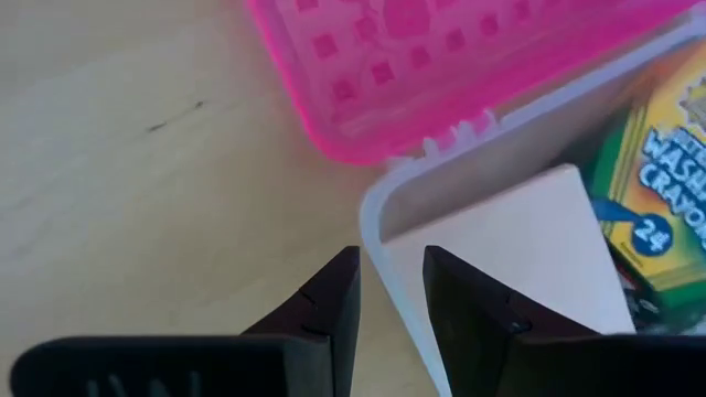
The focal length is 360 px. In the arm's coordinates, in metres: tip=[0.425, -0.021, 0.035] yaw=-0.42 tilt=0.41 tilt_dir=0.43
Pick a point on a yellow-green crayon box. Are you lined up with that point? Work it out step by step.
Yellow-green crayon box: at (653, 188)
Where the gripper would land: (369, 253)
Offset right in the picture: about 0.104 m
Offset up in the picture: about 0.024 m
Picture right, in the arm's axes = (cos(yaw), sin(yaw)) = (cos(-0.42), sin(-0.42)) = (0.913, -0.408)
Picture up, in the arm's axes = (-sin(yaw), cos(yaw)) = (0.408, 0.913)
Move = offset right * picture right + offset up * picture up = 0.104 * (0.913, -0.408) + 0.024 * (0.408, 0.913) = (0.105, -0.021) m
Target = tip + move = (0.425, -0.021) + (0.105, -0.021) = (0.530, -0.042) m
Distance to move = sqrt(0.105^2 + (-0.021)^2) = 0.107 m
Lined up (within 0.02 m)? 0.107 >= 0.02, so no
